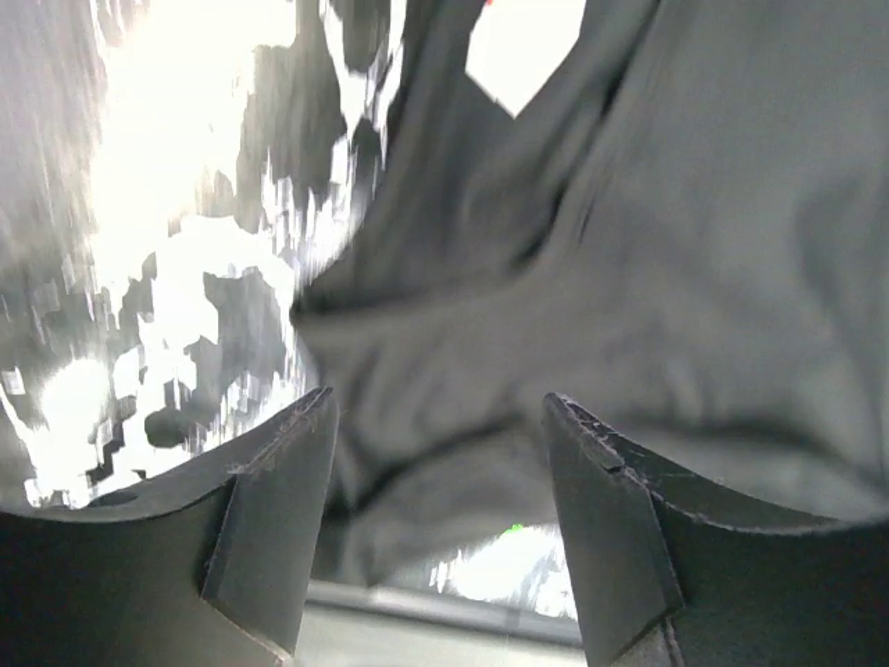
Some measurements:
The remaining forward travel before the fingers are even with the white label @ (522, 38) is 4.1 inches.
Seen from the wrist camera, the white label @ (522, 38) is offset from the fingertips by 1.0 inches right.
